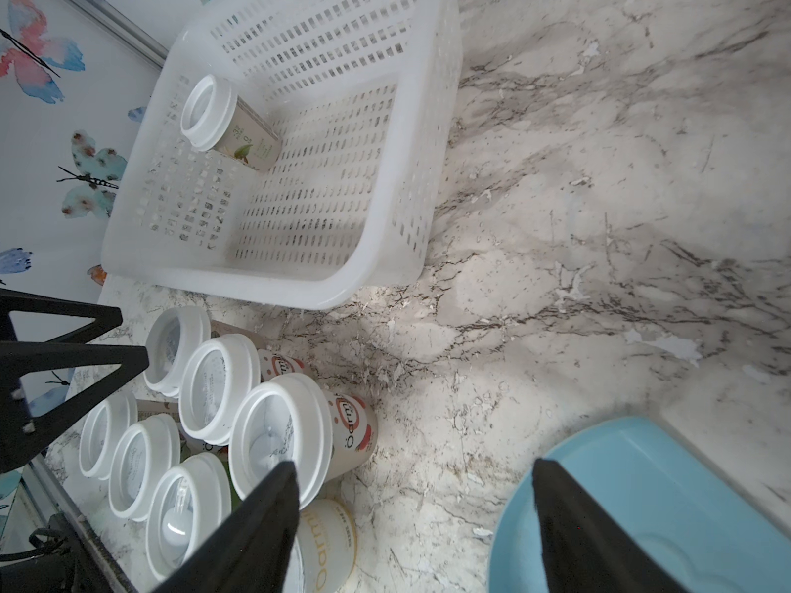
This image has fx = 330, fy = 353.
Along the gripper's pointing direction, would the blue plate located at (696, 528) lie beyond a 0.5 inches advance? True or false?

true

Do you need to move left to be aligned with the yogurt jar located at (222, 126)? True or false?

true

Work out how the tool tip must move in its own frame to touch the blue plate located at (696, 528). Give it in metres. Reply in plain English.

In the end effector's own frame, reaching the blue plate located at (696, 528) takes a move of 0.127 metres to the right, 0.065 metres down and 0.027 metres forward.

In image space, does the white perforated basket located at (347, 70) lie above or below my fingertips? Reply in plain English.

The white perforated basket located at (347, 70) appears above the fingertips in the photo.

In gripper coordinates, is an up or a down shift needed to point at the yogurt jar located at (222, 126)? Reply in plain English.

To aim directly at the yogurt jar located at (222, 126), the end effector must shift, in its own frame, up.

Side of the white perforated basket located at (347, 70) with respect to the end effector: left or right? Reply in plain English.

In the photo, the white perforated basket located at (347, 70) is found to the left of the gripper.

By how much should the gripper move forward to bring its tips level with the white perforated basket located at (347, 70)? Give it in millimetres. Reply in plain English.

Looking down the gripper's axis, the fingertips are behind the white perforated basket located at (347, 70) by 330 millimetres.

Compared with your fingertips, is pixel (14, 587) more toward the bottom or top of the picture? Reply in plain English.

Pixel (14, 587) is closer to the bottom edge than the fingertips.

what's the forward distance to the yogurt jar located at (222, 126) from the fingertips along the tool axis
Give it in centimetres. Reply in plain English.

The approach depth from the fingertips to the yogurt jar located at (222, 126) is about 29.3 centimetres.

